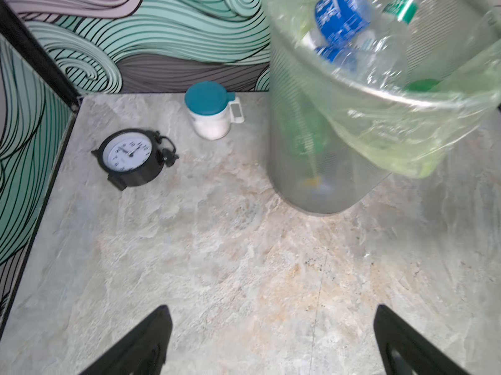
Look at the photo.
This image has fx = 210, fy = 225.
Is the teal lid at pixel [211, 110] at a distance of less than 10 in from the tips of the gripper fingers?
Nope.
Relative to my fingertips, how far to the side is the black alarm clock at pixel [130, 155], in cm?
Left by 27.2 cm.
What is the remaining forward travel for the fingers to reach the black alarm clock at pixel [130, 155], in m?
0.339 m.
